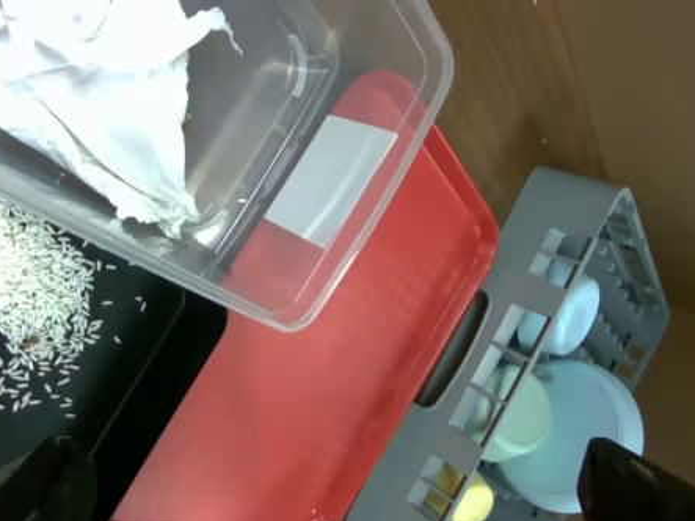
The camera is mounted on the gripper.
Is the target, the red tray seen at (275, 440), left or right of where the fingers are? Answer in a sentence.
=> To reach the red tray, the hand has to go left.
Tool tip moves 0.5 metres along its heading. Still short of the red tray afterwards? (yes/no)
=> No.
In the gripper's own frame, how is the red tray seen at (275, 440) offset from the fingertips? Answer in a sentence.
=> The fingertips will meet the red tray seen at (275, 440) after a gripper-frame move of 0.055 metres to the left, 0.249 metres down and 0.272 metres forward.
